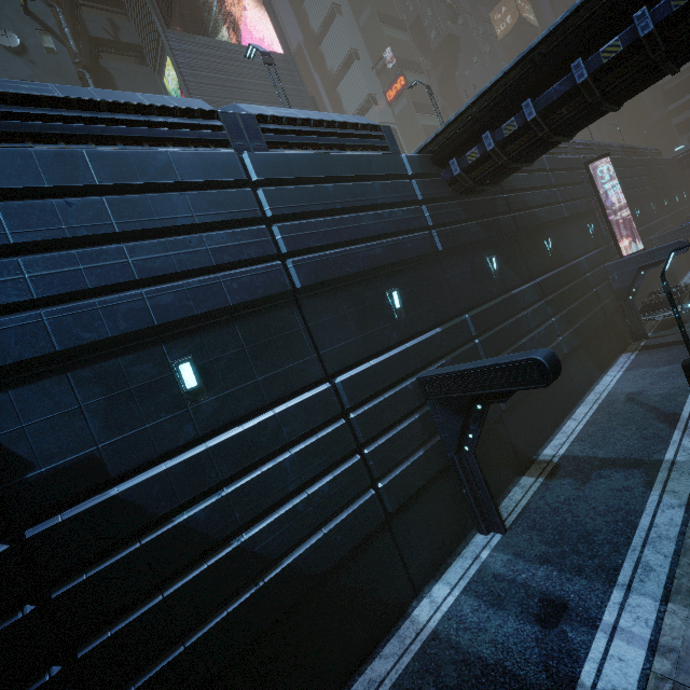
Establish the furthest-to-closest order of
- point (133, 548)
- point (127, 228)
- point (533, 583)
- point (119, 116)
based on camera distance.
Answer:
point (533, 583)
point (119, 116)
point (127, 228)
point (133, 548)

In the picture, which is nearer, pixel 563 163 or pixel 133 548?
pixel 133 548

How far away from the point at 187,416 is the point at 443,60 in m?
69.5

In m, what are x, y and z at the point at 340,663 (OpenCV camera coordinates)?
(-0.10, 6.74, 7.30)

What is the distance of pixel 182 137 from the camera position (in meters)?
8.02

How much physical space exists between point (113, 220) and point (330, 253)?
479 cm

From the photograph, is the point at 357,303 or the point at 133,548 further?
the point at 357,303

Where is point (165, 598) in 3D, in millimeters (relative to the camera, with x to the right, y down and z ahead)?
(-2974, 4206, 5715)

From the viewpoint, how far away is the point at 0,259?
5488 millimetres

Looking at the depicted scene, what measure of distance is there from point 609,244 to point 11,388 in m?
28.9

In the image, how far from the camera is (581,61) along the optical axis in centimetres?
889

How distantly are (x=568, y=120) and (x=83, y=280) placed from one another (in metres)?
13.0

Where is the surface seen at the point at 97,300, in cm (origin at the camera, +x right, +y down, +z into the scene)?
(-434, -78, 605)

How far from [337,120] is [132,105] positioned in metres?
6.10

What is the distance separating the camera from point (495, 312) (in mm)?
13023

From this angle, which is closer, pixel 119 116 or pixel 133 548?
pixel 133 548

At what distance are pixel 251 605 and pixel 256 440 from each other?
116 inches

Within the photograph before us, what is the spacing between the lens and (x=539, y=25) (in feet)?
237

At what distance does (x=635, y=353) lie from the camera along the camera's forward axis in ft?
62.0

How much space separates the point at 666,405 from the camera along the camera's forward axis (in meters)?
12.7

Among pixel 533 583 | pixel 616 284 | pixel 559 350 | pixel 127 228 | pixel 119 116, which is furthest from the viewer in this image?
pixel 616 284

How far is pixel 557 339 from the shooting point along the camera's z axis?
15742 mm

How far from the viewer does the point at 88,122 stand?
7.23 metres
